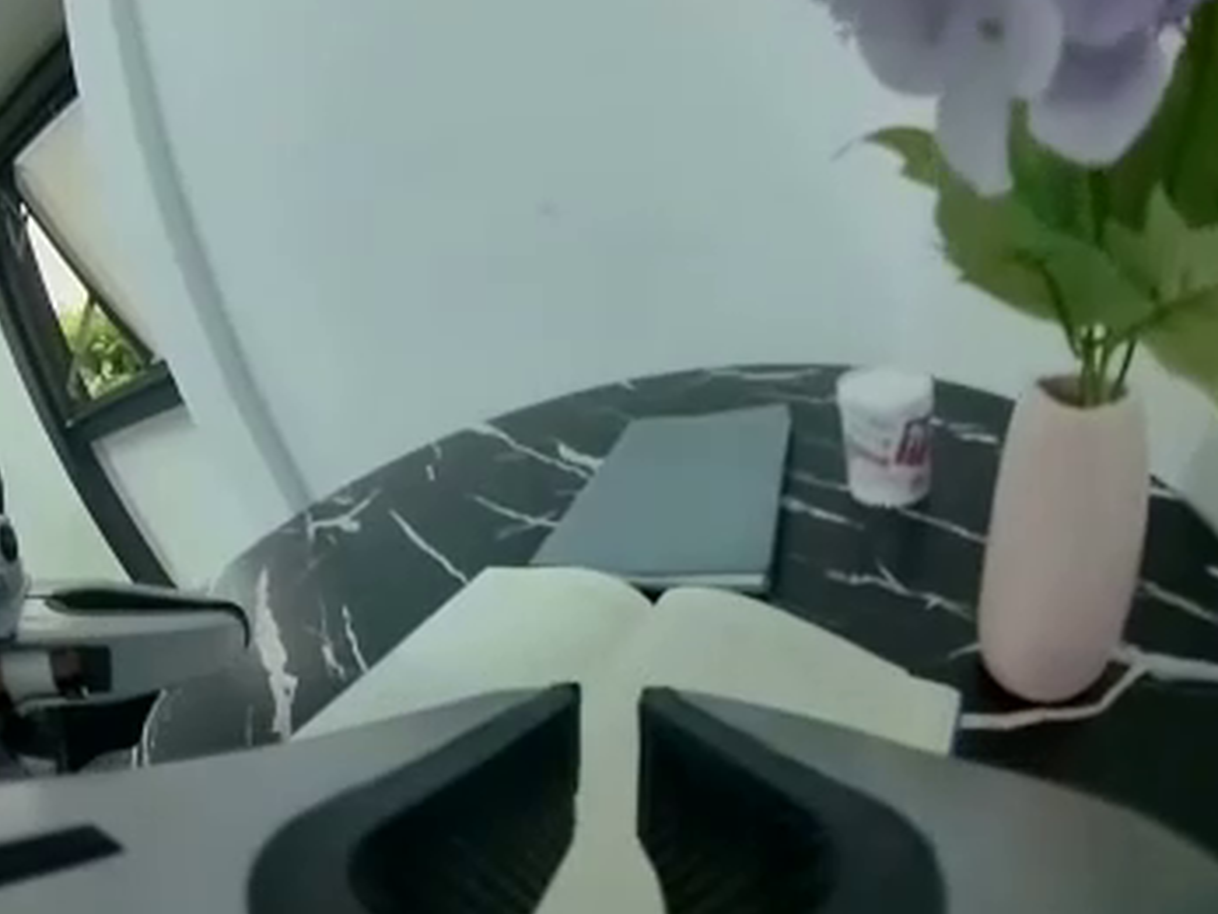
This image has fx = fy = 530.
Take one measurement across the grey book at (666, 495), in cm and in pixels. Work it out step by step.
Physical size ≈ 14.5 cm
Edges: (581, 492), (777, 499)
Size in the image = √((777 − 581)² + (499 − 492)²) = 196 px
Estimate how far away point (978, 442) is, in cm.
34.0
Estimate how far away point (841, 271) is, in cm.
61.8
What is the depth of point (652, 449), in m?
0.444
